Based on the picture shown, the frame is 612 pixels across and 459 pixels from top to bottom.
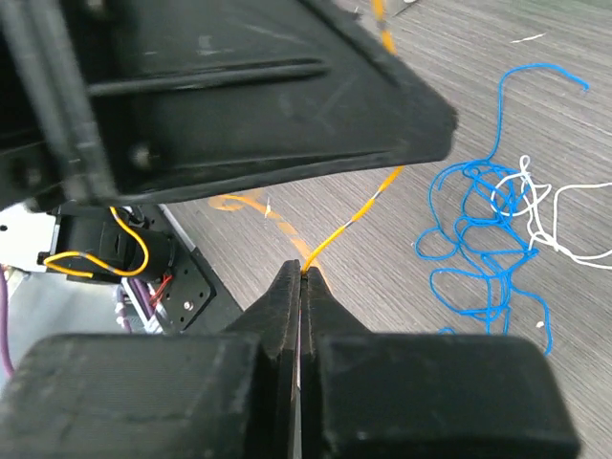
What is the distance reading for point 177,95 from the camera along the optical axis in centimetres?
8.2

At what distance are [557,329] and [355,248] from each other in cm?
17.2

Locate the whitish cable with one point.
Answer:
[555,220]

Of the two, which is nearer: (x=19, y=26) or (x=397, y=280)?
(x=19, y=26)

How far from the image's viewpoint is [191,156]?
0.289ft

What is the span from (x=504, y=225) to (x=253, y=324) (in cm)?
27.2

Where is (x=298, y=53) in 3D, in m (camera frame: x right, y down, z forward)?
(-0.002, -0.038, 0.080)

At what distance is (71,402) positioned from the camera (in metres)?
0.031

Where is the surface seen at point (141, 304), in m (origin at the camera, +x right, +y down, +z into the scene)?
(-0.221, 0.100, 0.495)

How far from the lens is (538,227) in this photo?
0.941 feet

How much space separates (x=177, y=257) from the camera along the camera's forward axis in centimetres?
46.5

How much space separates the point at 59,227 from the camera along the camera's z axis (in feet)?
1.144

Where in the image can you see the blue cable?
[478, 239]

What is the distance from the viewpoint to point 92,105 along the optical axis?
70 mm

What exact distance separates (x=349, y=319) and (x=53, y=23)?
0.084 meters

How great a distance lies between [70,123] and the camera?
0.071 m

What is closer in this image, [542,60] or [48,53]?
[48,53]

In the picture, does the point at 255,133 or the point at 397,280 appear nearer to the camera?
the point at 255,133
